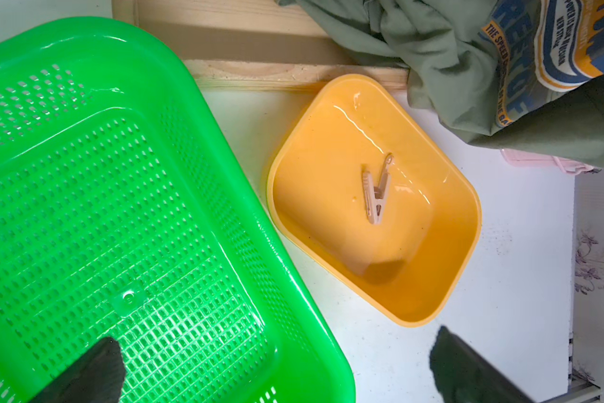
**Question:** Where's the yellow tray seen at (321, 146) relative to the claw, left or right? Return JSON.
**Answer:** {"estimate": "right"}

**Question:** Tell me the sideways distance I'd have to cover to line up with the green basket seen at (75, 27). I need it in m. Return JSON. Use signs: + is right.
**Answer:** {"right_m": -0.125}

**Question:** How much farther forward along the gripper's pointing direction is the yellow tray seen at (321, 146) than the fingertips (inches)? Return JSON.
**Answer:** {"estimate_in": 10.7}

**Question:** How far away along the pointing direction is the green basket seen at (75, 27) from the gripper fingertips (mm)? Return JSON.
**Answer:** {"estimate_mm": 150}

